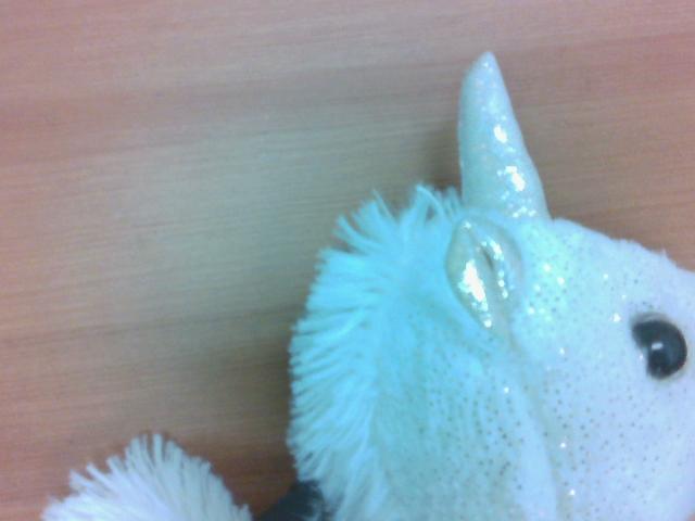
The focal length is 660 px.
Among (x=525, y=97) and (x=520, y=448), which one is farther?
(x=525, y=97)

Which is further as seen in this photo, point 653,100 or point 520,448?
point 653,100

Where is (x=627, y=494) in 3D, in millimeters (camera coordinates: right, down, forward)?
(46, 40, 109)

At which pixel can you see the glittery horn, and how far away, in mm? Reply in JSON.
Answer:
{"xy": [498, 145], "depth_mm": 127}

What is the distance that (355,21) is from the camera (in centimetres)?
15.7

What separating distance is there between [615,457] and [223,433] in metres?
0.092

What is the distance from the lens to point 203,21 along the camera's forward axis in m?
0.156

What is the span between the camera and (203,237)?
160 mm

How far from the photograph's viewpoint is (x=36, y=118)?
0.518ft

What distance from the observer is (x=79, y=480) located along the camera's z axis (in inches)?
6.23

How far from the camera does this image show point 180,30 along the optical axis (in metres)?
0.156

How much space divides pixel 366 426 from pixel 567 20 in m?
0.106

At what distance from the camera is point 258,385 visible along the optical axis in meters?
0.161

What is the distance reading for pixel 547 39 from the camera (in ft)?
0.517

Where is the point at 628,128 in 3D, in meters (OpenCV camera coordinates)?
(0.067, -0.030, 0.160)

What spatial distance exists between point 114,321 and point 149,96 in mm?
55

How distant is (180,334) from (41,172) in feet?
0.167
